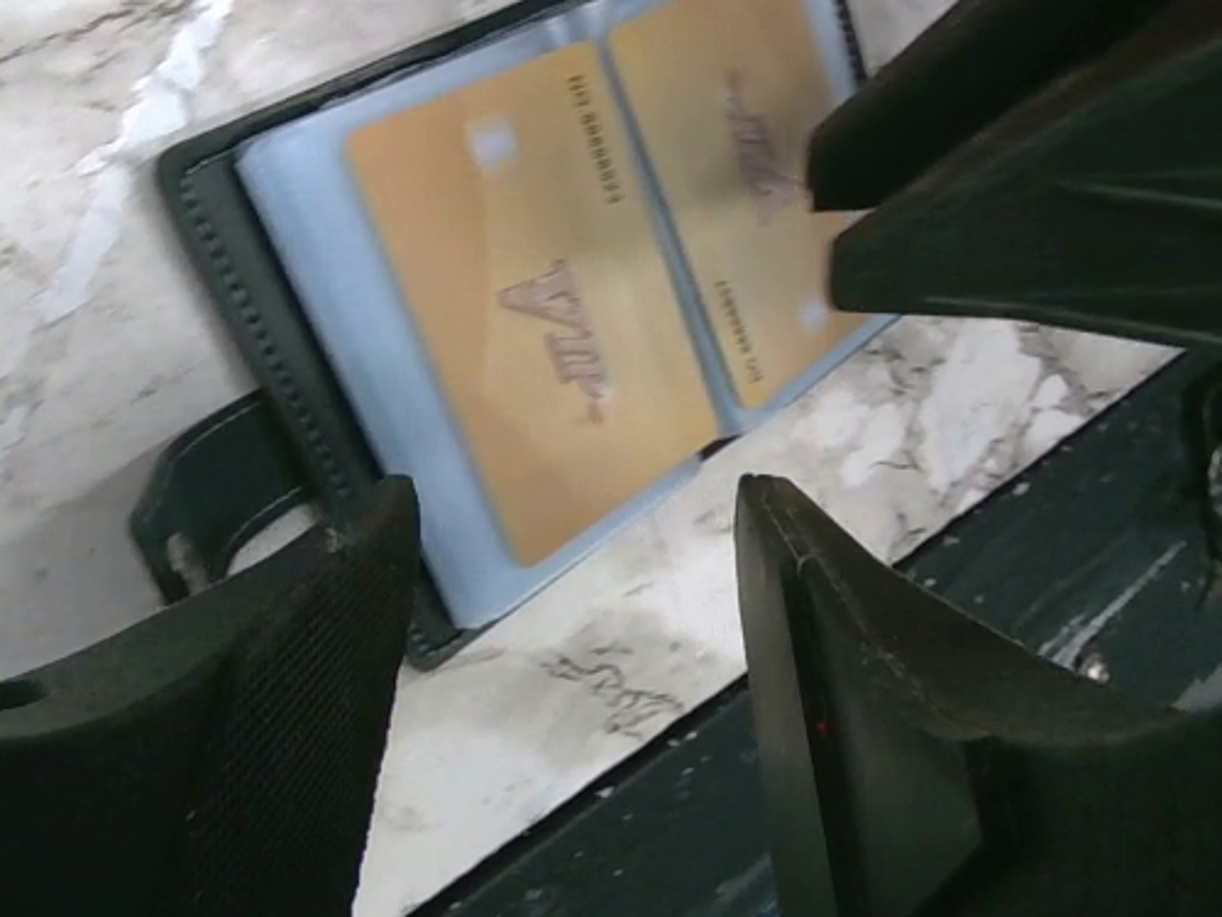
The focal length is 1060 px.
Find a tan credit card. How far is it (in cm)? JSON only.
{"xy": [499, 182], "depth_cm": 18.9}
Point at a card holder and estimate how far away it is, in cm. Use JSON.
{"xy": [277, 451], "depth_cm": 17.8}
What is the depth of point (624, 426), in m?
0.211
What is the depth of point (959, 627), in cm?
9.1
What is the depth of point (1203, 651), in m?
0.398
